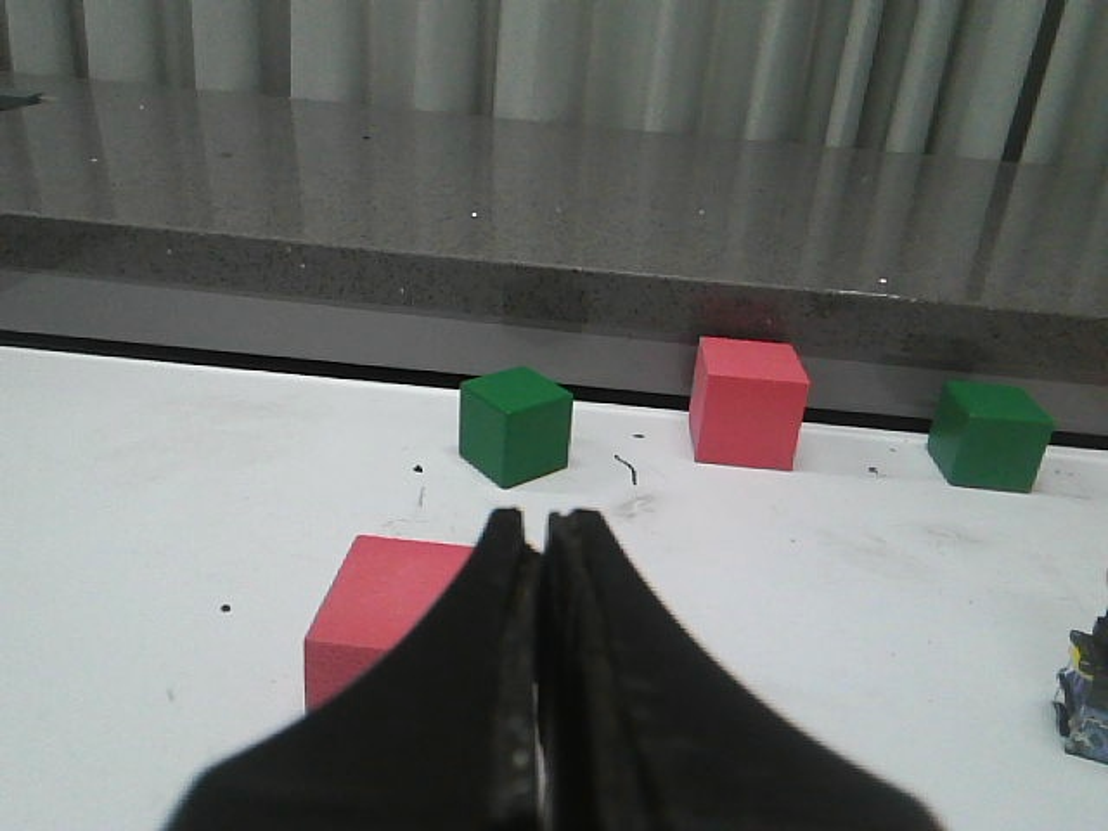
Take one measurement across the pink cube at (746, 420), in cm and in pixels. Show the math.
Real size ≈ 7.9 cm
Edge pixels: (742, 464), (755, 342)
Size in pixels = √((755 − 742)² + (464 − 342)²) = 123 px
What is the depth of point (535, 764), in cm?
6.7
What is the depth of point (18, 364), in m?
0.58
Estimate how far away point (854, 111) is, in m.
1.09
